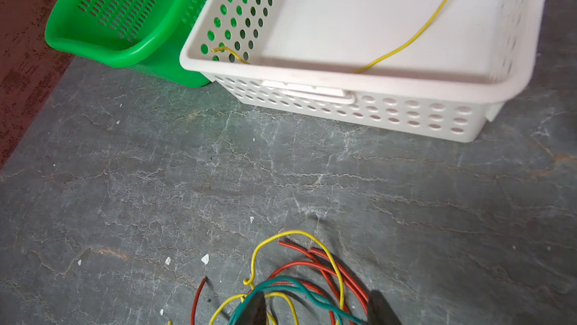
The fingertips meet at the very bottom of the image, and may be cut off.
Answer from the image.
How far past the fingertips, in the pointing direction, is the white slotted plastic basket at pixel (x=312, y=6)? 28.5 centimeters.
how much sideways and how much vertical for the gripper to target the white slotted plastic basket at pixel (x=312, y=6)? The offset is 0.2 centimeters to the left and 10.8 centimeters up.
